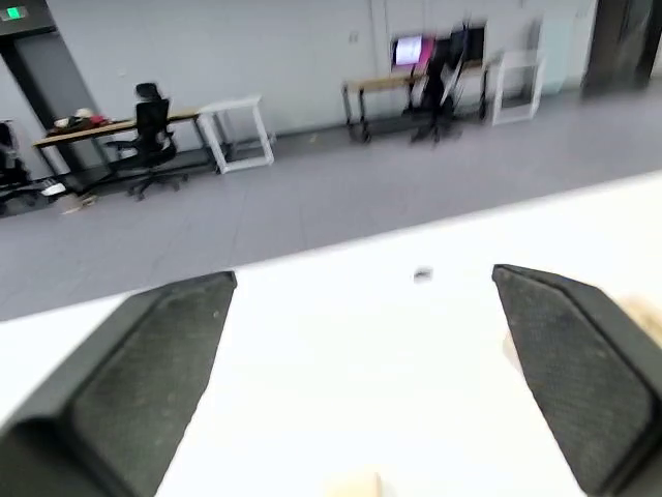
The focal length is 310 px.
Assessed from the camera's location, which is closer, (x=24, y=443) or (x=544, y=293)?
(x=24, y=443)

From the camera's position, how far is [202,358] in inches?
3.09

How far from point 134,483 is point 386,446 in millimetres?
253

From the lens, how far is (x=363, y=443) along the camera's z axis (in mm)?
273

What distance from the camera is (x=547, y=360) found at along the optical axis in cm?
7.3

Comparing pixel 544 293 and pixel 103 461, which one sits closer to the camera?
pixel 103 461

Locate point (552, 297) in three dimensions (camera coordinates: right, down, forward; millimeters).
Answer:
(46, 7, 71)

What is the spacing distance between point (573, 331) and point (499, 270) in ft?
0.109

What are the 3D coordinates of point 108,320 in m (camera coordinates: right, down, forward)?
(-0.046, 0.011, 0.060)

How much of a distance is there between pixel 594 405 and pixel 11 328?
2.287 ft

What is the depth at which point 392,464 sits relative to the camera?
25.6 centimetres

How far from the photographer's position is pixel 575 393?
64mm

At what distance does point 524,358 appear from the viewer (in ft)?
0.272

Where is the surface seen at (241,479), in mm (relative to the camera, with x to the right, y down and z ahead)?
(-88, 178, 260)

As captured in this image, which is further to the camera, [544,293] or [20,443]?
[544,293]

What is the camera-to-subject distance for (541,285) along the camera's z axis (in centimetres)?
7.5

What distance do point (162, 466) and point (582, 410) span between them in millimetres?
84

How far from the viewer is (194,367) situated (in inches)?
2.95

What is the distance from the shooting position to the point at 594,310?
0.205 feet
